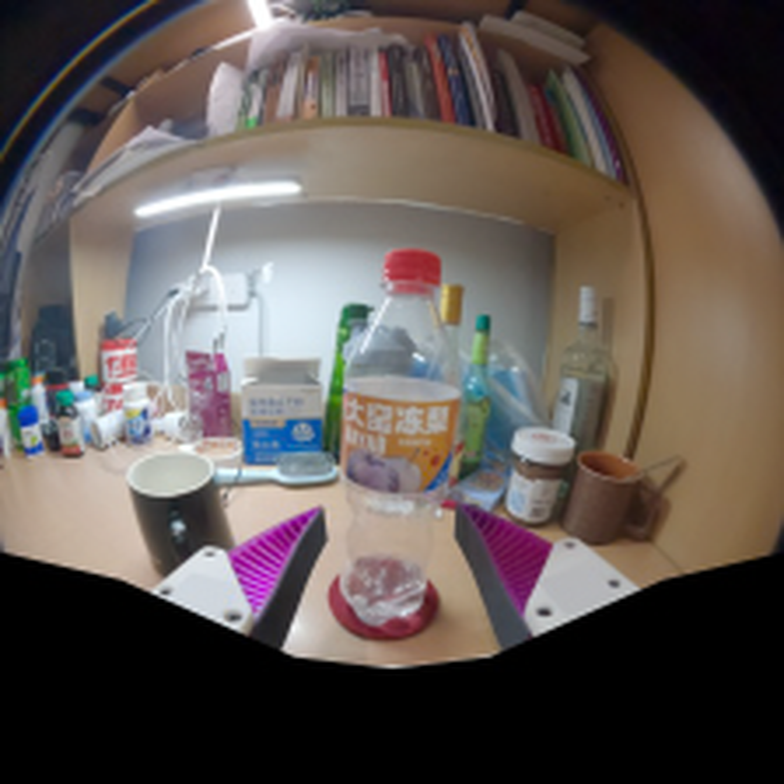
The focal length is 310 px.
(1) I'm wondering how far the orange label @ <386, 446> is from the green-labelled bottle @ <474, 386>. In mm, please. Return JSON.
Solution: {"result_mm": 295}
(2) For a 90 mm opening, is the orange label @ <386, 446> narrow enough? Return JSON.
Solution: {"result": true}
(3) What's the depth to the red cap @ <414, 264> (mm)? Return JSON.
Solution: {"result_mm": 148}
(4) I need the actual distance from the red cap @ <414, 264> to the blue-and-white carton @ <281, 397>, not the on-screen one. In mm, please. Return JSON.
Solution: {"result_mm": 350}
